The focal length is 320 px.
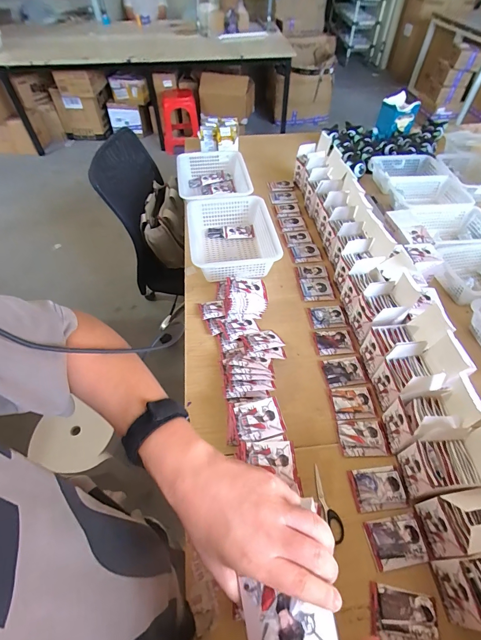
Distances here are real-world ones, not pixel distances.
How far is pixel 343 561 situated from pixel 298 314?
56.9 cm

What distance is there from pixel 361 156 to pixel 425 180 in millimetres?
310

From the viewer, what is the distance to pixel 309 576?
0.842 ft

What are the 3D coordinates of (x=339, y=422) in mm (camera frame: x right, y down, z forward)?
(220, 228, 710)

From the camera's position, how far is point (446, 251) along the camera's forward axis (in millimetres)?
1010

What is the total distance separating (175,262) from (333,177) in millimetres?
725

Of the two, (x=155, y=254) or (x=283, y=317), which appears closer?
(x=283, y=317)

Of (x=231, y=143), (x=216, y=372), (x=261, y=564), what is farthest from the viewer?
(x=231, y=143)

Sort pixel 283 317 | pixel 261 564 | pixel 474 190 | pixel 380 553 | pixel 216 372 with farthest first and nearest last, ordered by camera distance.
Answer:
pixel 474 190 → pixel 283 317 → pixel 216 372 → pixel 380 553 → pixel 261 564

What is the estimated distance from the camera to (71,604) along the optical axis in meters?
0.237

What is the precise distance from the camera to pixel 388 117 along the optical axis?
161.8cm

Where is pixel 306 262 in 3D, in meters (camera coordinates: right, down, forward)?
(0.217, -0.191, 1.057)

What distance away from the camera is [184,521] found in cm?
27.5

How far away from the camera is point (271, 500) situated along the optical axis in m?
0.280

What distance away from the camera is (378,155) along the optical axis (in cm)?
146.5

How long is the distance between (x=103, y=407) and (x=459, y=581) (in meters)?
0.588

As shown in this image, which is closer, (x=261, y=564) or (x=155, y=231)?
(x=261, y=564)

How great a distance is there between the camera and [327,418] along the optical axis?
0.720 m

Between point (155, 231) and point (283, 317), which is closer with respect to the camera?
point (283, 317)

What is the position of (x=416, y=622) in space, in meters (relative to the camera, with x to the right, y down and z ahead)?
(0.275, 0.475, 0.502)

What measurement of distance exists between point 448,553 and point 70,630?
574 millimetres

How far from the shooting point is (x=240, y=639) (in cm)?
50.0

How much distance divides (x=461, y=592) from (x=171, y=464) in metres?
0.524
